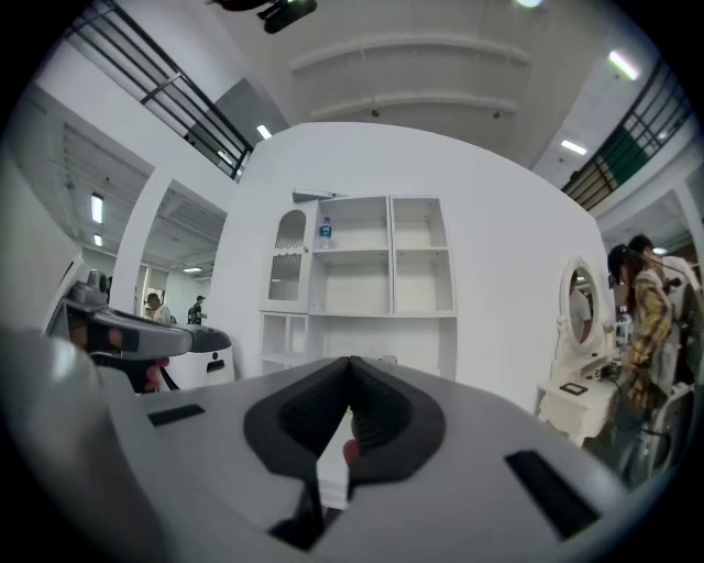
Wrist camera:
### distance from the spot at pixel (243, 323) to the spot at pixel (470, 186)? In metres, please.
The 3D distance between the spot at pixel (243, 323) and the spot at pixel (470, 186) comes to 1.997m.

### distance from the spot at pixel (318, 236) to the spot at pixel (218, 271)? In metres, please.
The 3D distance between the spot at pixel (318, 236) and the spot at pixel (218, 271) comes to 1.215m.

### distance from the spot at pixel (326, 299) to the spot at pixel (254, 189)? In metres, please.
The 3D distance between the spot at pixel (326, 299) and the spot at pixel (254, 189) comes to 1.433m.

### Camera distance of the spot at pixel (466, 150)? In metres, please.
From the viewpoint of this photo, the spot at pixel (466, 150) is 1.052m away.

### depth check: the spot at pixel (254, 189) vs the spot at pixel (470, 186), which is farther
In this photo, of the spot at pixel (254, 189) and the spot at pixel (470, 186), the more distant one is the spot at pixel (254, 189).

